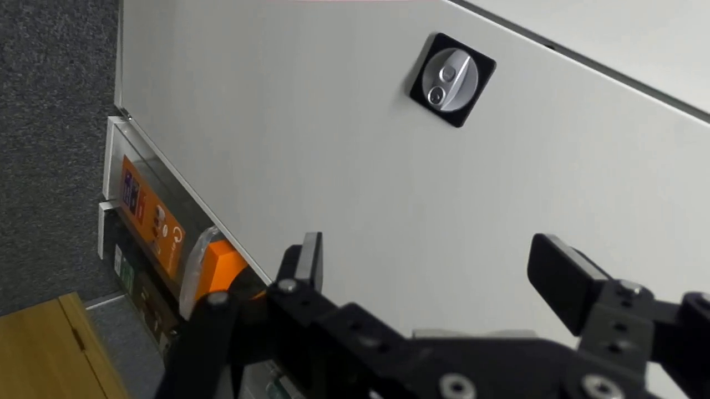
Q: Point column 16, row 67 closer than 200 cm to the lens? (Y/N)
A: Y
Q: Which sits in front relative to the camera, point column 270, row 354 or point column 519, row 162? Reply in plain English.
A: I'd say point column 270, row 354.
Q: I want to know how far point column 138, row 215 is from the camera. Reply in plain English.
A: Close to 121.6 cm.
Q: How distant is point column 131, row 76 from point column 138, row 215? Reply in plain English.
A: 42.7 cm
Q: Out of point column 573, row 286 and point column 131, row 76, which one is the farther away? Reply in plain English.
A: Point column 131, row 76 is further away.
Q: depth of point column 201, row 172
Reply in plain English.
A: That's 94.3 cm.
